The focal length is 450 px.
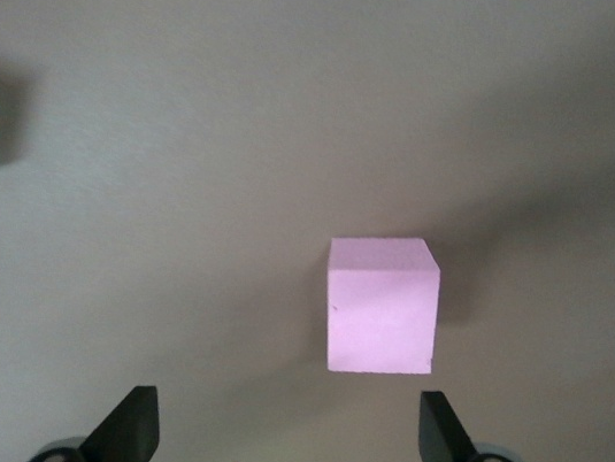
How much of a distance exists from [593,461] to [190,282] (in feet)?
1.069

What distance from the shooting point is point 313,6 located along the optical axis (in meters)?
0.260

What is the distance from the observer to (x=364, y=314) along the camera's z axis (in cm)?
24.1

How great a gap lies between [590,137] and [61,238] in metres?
0.349

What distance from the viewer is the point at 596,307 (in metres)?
0.290

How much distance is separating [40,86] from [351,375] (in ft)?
0.923

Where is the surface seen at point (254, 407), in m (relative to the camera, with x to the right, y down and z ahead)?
(-0.040, 0.134, 0.333)

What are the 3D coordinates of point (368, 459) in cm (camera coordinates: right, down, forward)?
(4.7, 17.7, 33.6)

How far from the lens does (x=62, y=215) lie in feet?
1.004

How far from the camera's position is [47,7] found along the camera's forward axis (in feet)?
0.895

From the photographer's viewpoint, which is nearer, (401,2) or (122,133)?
(401,2)

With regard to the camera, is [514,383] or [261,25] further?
[514,383]

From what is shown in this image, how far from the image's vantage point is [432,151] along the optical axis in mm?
274

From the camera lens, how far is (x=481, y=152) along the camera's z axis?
0.892ft

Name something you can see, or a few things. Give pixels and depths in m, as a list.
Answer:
- lone pink block (384, 305): 0.239 m

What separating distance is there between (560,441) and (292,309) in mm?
222

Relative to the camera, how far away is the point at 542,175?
0.272m

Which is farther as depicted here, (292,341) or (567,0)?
(292,341)
